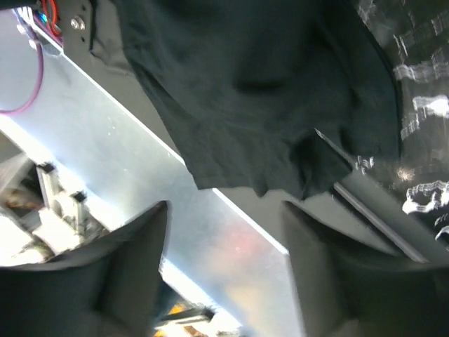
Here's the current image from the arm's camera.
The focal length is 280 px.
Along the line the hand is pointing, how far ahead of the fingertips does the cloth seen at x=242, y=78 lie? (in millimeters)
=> 73 mm
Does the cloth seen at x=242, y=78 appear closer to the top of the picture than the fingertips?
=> yes
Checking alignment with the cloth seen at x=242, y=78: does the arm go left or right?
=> right
